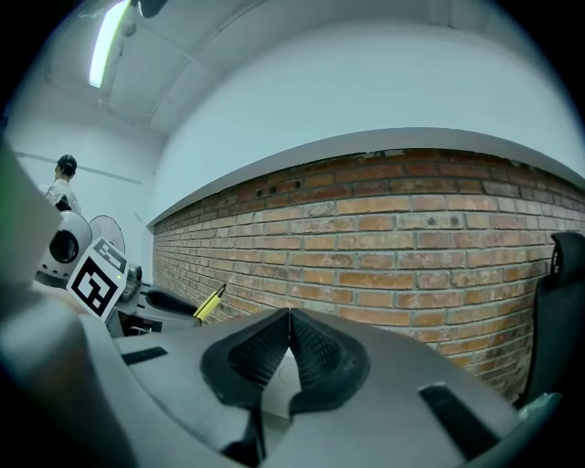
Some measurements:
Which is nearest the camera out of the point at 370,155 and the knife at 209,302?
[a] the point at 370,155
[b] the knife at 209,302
[b] the knife at 209,302
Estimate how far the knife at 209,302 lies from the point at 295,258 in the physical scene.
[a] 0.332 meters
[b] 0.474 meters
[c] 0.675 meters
[a] 0.332 meters
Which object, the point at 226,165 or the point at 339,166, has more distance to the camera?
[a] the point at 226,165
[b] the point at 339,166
[a] the point at 226,165
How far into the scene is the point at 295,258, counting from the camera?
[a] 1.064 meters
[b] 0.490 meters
[b] 0.490 meters
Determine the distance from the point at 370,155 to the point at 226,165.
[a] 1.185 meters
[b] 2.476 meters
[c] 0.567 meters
[c] 0.567 meters
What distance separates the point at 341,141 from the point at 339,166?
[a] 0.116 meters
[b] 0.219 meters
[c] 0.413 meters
[a] 0.116 meters
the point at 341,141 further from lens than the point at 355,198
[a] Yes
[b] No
[b] No
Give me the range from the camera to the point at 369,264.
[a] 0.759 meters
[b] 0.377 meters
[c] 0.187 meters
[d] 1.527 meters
[b] 0.377 meters
